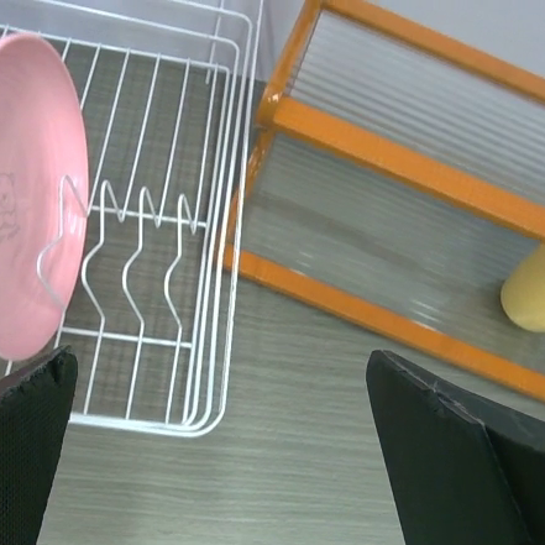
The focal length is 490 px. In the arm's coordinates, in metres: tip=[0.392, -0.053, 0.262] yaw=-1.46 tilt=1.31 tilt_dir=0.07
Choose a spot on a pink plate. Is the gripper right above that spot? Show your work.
Pink plate: at (6, 145)
Where the gripper would land: (175, 456)
Offset right in the image ≈ -0.122 m
Offset up in the image ≈ 0.169 m
Image right, in the arm's axes = (cos(yaw), sin(yaw)) = (cos(-1.46), sin(-1.46)) = (0.111, -0.994)
Image up, in the arm's axes = (-sin(yaw), cos(yaw)) = (0.994, 0.111)
Move = offset right * image right + offset up * image up = -0.122 * (0.111, -0.994) + 0.169 * (0.994, 0.111) = (0.154, 0.140) m
Goal = tip + move = (0.392, -0.053) + (0.154, 0.140) = (0.546, 0.087) m
Length of the move = sqrt(0.154^2 + 0.140^2) = 0.208 m
Lined up (within 0.02 m)? 0.208 >= 0.02, so no
